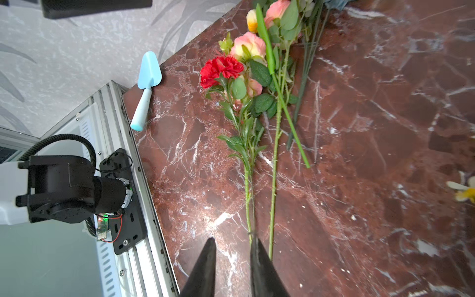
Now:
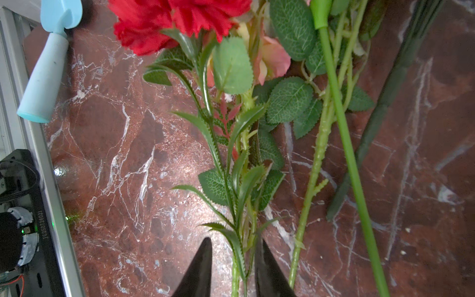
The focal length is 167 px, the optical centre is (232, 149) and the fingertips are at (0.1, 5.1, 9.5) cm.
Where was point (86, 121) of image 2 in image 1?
[161, 128]
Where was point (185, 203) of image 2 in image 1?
[218, 158]
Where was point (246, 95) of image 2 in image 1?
[244, 99]
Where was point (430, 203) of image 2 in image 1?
[328, 135]
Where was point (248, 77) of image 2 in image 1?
[244, 91]
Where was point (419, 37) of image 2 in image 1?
[309, 72]
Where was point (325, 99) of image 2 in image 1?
[278, 99]
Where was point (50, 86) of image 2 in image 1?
[145, 112]
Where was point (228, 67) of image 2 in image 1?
[237, 87]
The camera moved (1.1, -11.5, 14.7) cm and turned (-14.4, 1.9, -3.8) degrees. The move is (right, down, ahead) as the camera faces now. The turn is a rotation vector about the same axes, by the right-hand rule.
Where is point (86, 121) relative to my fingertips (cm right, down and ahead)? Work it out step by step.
Match in image 1: (161, 128)
Lens distortion: small
Without the rotation = (161, 128) rotated by (14.4, -1.9, 3.8) degrees = (152, 77)
Shift in x = 152 - 86 = 66 px
Pixels from centre = 152 - 232 = -80 px
Depth = (focal length * move right - pixels from centre * move ahead) / shift = (167 * 1.1 - (-80) * 14.7) / 66 = (183.7 - (-1176)) / 66 = 1359.7 / 66 = 20.6 cm
Right of the camera ≈ -18.0 cm
Down from the camera ≈ -3.3 cm
From the fingertips = (right, down, depth) - fingertips = (-18.0, -3.3, 20.6) - (0.1, 5.1, 9.5) = (-18.1, -8.4, 11.1) cm
Would closing now pinch that exact spot? no
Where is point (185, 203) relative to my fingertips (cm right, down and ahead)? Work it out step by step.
Match in image 1: (218, 158)
Lens distortion: small
Without the rotation = (218, 158) rotated by (14.4, -1.9, 3.8) degrees = (213, 114)
Shift in y = 114 - 203 = -89 px
Pixels from centre = 114 - 149 = -35 px
Depth = (focal length * move down - pixels from centre * move ahead) / shift = (167 * (-11.5) - (-35) * 14.7) / (-89) = (-1920.5 - (-514.5)) / (-89) = -1406 / (-89) = 15.8 cm
Right of the camera ≈ -4.4 cm
Down from the camera ≈ 4.7 cm
From the fingertips = (right, down, depth) - fingertips = (-4.4, 4.7, 15.8) - (0.1, 5.1, 9.5) = (-4.5, -0.4, 6.3) cm
Would closing now pinch that exact spot? no
